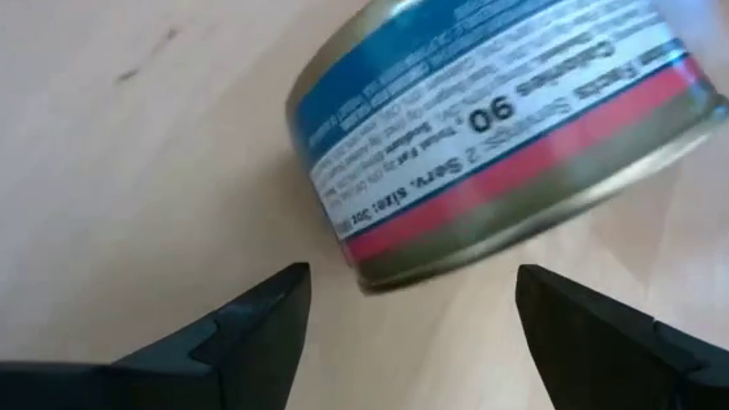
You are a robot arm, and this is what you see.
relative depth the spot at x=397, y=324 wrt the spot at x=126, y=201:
1.1 in
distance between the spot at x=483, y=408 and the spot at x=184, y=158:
4.6 in
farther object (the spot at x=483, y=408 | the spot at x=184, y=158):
the spot at x=483, y=408
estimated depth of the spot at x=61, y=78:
3.8 in
